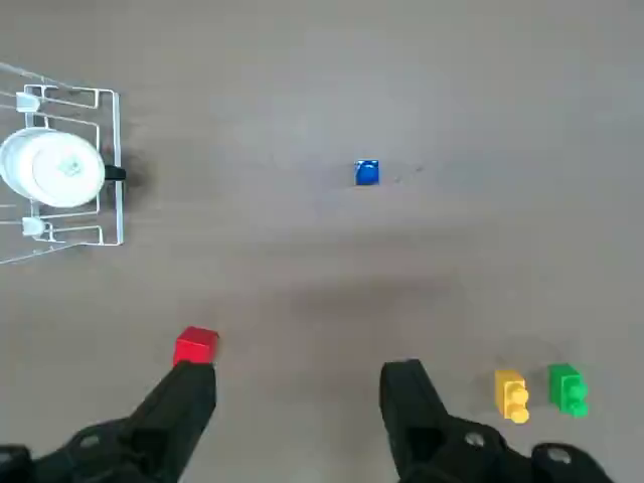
### Tell me how far into the scene the spot at pixel (387, 108) sits, measured from the camera.
556 mm

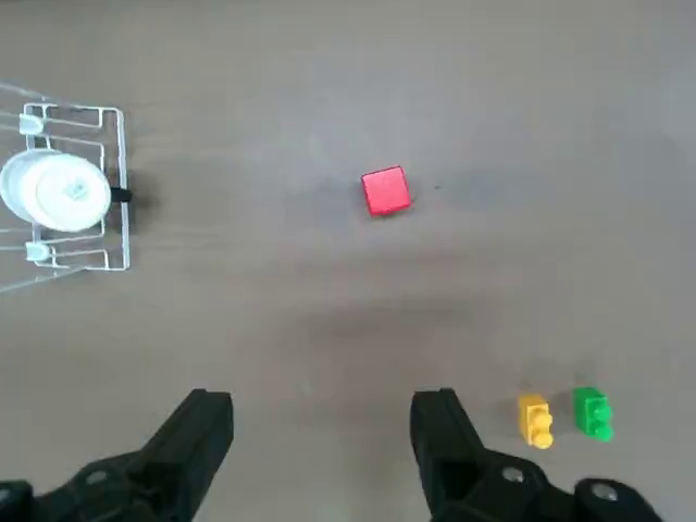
### Tell me how far into the scene the spot at pixel (206, 386) sits, measured from the camera.
647 mm

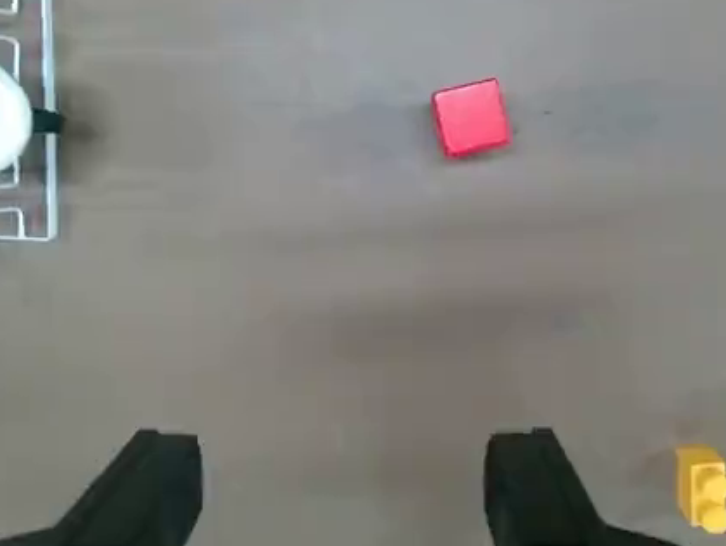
### Tell me how far into the scene the spot at pixel (215, 286) sits, measured from the camera.
633 mm

